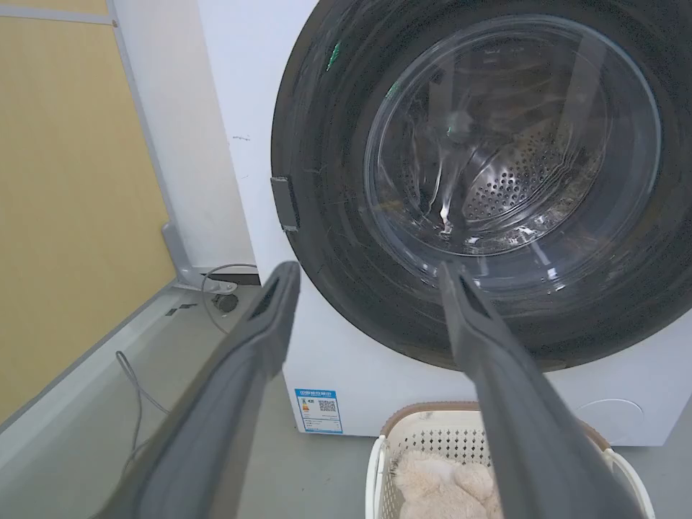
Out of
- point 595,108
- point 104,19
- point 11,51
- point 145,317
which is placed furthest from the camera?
point 145,317

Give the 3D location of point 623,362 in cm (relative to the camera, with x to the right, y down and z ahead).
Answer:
(37.6, 14.2, 44.5)

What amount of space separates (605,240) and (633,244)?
0.03 meters

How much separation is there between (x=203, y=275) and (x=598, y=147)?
3.574 feet

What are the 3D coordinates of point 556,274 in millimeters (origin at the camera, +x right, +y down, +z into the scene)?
(259, 20, 414)

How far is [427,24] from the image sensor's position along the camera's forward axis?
301mm

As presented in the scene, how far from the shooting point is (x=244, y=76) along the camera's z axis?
0.37 meters

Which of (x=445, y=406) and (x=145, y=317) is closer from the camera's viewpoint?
(x=445, y=406)

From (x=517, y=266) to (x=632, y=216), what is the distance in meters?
0.14

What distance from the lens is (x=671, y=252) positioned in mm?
338

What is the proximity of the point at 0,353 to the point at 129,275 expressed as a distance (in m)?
0.32

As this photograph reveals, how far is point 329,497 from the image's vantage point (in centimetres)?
56.7

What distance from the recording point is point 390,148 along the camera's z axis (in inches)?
15.82

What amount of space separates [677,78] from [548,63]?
4.44 inches

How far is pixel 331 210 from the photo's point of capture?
40.5cm

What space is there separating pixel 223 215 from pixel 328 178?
2.533 feet

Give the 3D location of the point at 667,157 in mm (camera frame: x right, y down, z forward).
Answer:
(321, -102, 315)

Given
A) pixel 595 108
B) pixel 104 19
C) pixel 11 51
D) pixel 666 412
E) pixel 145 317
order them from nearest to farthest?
pixel 595 108, pixel 666 412, pixel 11 51, pixel 104 19, pixel 145 317

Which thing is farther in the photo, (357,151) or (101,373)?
(101,373)

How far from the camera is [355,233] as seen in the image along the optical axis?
424 mm

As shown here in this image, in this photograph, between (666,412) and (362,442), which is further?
(362,442)

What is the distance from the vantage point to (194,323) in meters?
1.04

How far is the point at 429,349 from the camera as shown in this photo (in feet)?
1.50
